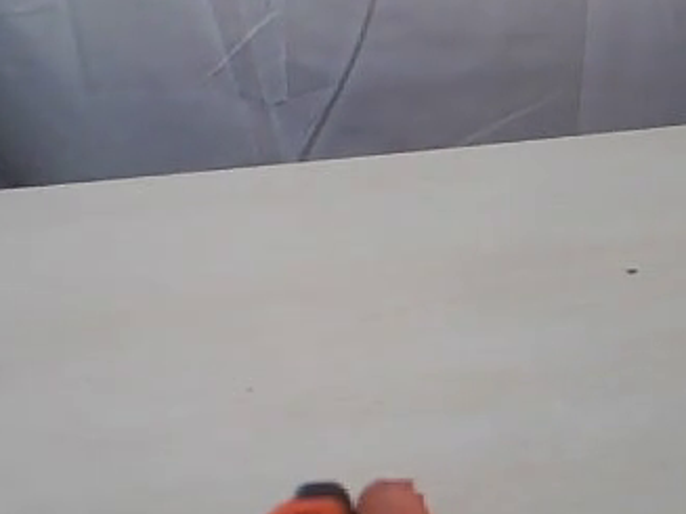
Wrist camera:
**Report the depth value at the spot at pixel <521, 215>. Round it.**
25 inches.

**Report the depth value at the spot at pixel <548, 508>. Round it.**
16 inches.

**Report the depth value at the spot at pixel <580, 351>. Round it.**
19 inches.

**Report the depth value at the spot at pixel <470, 76>. Round it.**
33 inches.

**Report the depth value at the spot at pixel <215, 135>. Round it.**
33 inches.

**Report the depth value at the spot at pixel <137, 420>. Round it.**
18 inches.

**From where this photo was taken, how far away is the spot at pixel <164, 343>? Round it.**
20 inches.

